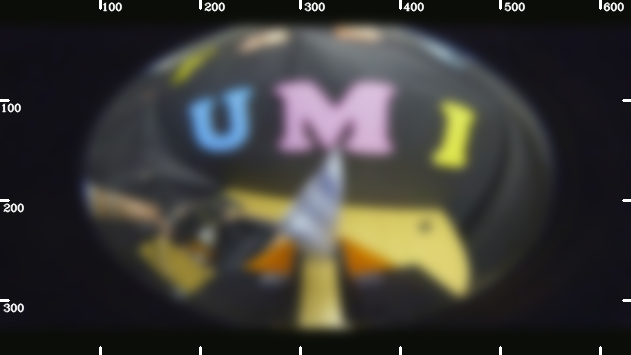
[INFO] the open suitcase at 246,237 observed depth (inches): 17.5
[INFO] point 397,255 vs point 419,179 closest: point 397,255
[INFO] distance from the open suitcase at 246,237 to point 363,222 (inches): 17.3
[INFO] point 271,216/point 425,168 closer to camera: point 425,168
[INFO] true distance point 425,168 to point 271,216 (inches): 25.3
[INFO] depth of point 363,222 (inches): 21.8
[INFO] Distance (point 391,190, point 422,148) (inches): 9.0
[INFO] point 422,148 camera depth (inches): 15.2
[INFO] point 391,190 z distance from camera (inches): 20.8
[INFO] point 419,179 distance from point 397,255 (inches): 12.8
